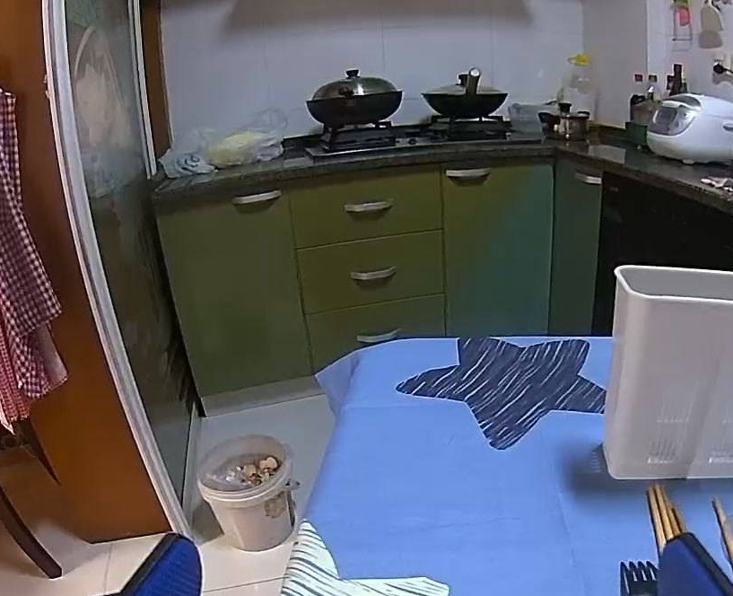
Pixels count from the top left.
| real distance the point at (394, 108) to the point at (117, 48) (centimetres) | 94.4 |
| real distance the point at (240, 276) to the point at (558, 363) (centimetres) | 129.9 |
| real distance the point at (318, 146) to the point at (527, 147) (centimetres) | 71.1 |
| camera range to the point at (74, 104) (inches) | 40.6 |
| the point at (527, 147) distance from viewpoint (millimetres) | 1735 |
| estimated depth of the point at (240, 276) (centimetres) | 171.5 |
